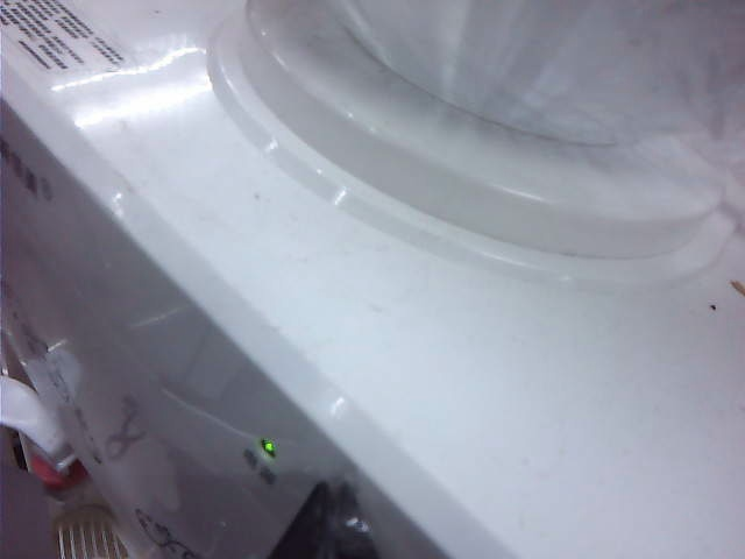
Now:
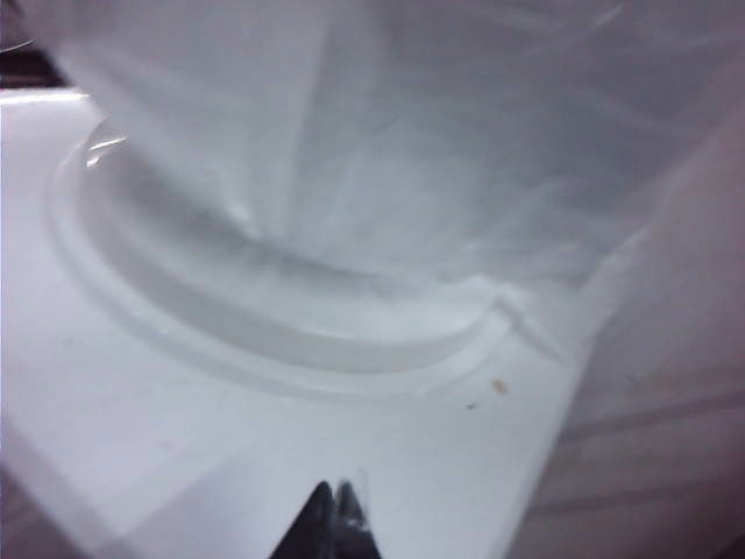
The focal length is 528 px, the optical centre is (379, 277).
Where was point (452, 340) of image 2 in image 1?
[680, 229]
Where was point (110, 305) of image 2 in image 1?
[289, 165]
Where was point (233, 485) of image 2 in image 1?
[452, 360]
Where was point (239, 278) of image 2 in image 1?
[433, 135]
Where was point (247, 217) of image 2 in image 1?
[462, 38]
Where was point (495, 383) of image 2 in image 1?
[734, 284]
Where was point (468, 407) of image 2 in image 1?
[706, 308]
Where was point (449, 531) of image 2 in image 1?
[719, 444]
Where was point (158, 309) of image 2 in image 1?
[341, 172]
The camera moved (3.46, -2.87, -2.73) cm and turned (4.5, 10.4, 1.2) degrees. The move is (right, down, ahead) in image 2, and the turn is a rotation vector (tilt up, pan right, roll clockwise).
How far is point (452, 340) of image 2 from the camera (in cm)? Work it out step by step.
Match in image 1: (680, 229)
Lens distortion: small
With the camera's turn undone = (680, 229) rotated by (-4.5, -10.4, -1.2) degrees = (562, 268)
Shift in x = 562 - 452 = 110 px
Pixels from centre = 562 - 379 = 183 px
Depth = (focal length · move right - pixels from centre · move ahead) / shift = (528 · 3.46 - 183 · (-2.73)) / 110 = (1826.88 - (-499.59)) / 110 = 2326.47 / 110 = 21.1 cm
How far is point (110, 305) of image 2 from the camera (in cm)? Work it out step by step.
Match in image 1: (289, 165)
Lens distortion: small
With the camera's turn undone = (289, 165) rotated by (-4.5, -10.4, -1.2) degrees = (186, 206)
Shift in y = 206 - 305 = -99 px
Pixels from centre = 206 - 277 = -71 px
Depth = (focal length · move down - pixels from centre · move ahead) / shift = (528 · (-2.87) - (-71) · (-2.73)) / (-99) = (-1515.36 - 193.83) / (-99) = -1709.19 / (-99) = 17.3 cm
